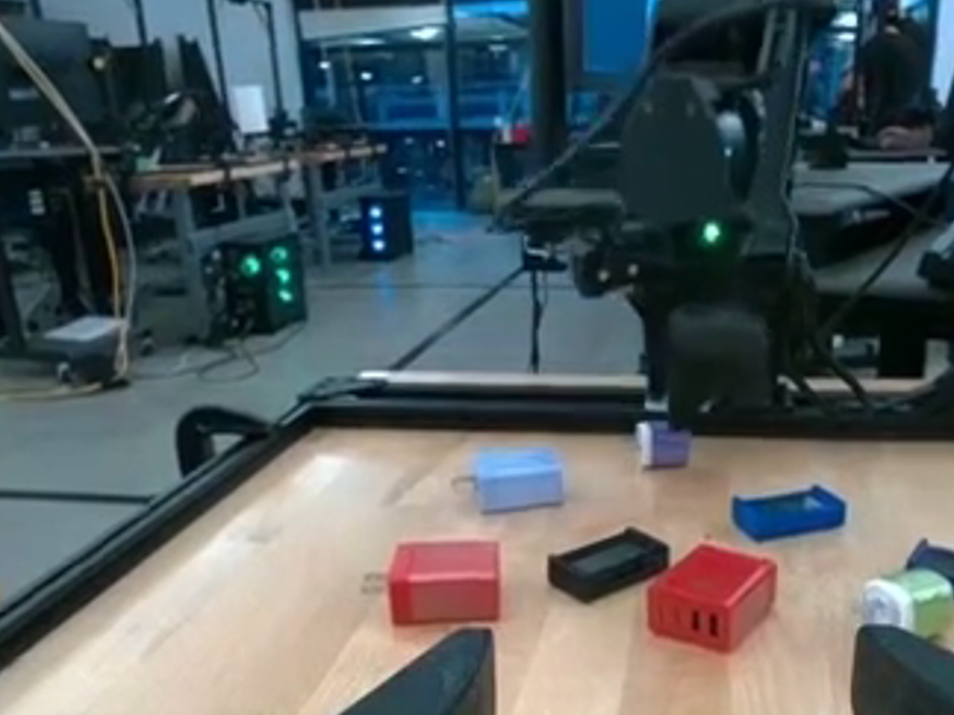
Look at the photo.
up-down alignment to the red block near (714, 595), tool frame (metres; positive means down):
0.15
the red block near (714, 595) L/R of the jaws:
right
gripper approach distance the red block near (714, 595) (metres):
0.32
